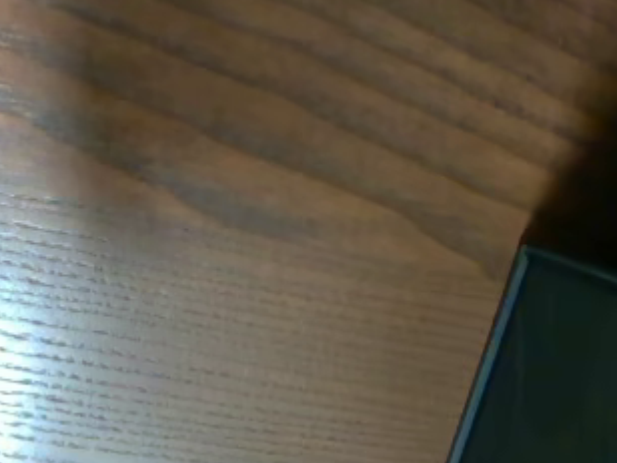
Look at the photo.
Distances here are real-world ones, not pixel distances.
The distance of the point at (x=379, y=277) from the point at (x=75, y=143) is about 9.1 cm.
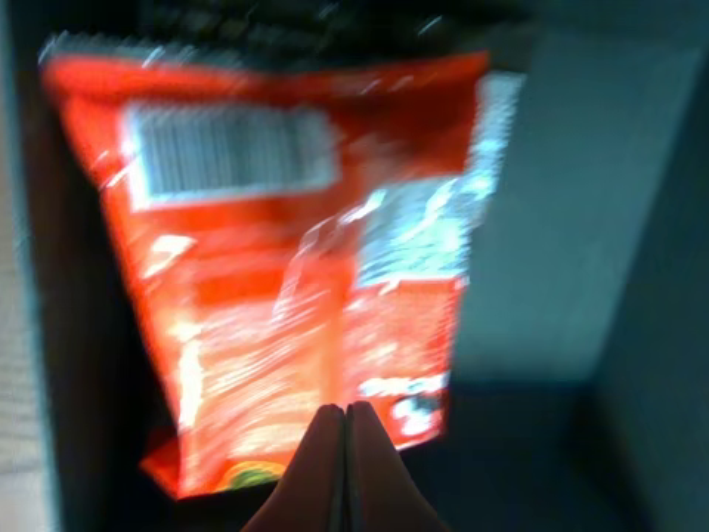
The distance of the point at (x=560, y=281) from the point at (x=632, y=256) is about 3.1 cm.
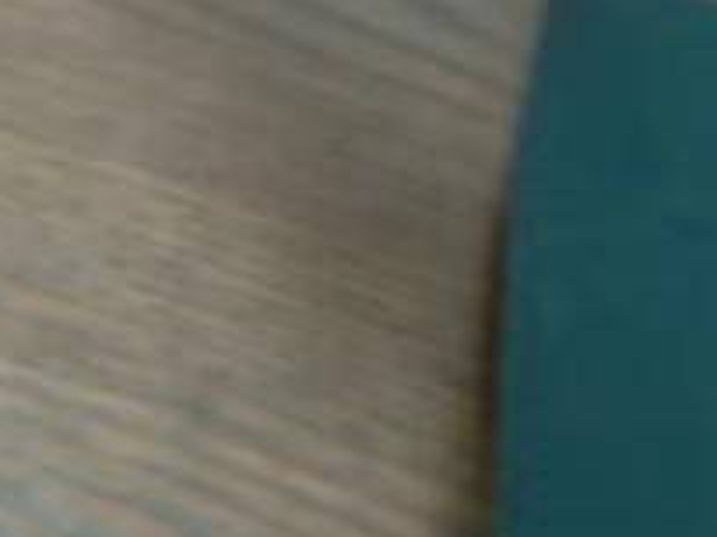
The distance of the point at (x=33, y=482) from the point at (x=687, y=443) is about 18.5 cm.
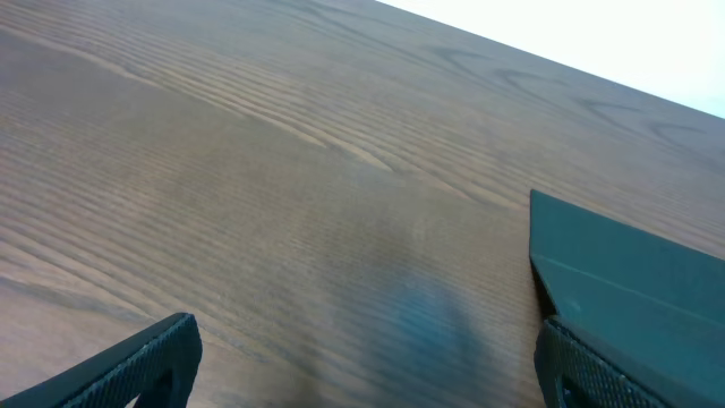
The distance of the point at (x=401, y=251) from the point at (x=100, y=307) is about 18.7 cm.
